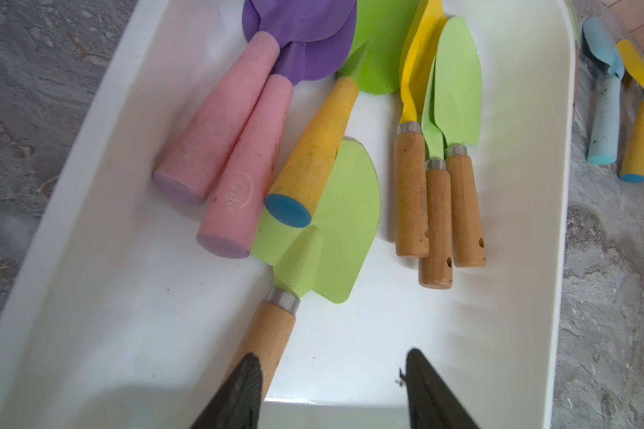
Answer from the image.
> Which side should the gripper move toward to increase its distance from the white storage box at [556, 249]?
left
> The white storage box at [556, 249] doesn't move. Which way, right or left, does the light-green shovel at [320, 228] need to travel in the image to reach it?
right
